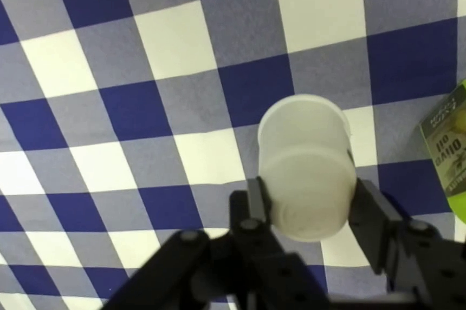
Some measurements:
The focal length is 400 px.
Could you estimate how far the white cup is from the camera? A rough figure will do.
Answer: 148 mm
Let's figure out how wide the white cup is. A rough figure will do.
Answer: 37 mm
